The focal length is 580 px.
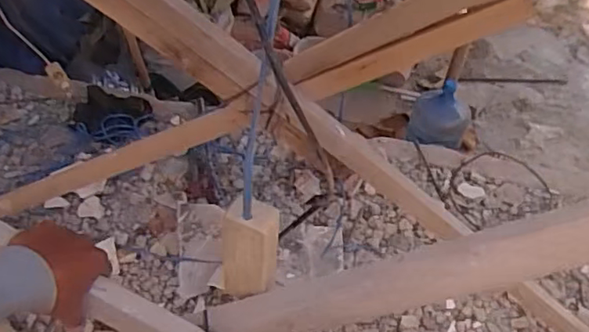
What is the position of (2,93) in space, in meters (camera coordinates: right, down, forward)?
(-1.002, -0.249, 2.005)

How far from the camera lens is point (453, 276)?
59.4 cm

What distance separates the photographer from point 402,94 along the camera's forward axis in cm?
285.0

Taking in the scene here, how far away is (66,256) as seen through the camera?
620 millimetres

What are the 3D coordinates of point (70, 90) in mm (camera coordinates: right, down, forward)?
(-771, -260, 2007)

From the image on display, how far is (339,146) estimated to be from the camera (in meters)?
1.12

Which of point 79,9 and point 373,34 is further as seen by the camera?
point 79,9

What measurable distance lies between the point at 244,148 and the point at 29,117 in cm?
73.3

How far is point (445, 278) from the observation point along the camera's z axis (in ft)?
1.96

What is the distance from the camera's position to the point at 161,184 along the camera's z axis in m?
1.90

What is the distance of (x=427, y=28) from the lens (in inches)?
37.91

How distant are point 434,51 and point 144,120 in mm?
1270

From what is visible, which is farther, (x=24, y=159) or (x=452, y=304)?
(x=24, y=159)

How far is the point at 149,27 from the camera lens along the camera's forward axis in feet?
3.20

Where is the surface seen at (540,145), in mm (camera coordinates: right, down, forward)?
(1155, -98, 2747)

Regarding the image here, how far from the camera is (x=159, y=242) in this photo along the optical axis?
1.74m

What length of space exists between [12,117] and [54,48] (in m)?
0.54

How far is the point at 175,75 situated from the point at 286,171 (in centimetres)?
85.7

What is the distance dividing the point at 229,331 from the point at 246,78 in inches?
19.03

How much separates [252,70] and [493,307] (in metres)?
1.07

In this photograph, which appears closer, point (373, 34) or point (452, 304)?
point (373, 34)

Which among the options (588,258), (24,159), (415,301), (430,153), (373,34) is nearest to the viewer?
(588,258)

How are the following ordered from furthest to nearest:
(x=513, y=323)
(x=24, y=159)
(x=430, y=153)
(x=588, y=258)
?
(x=430, y=153), (x=24, y=159), (x=513, y=323), (x=588, y=258)
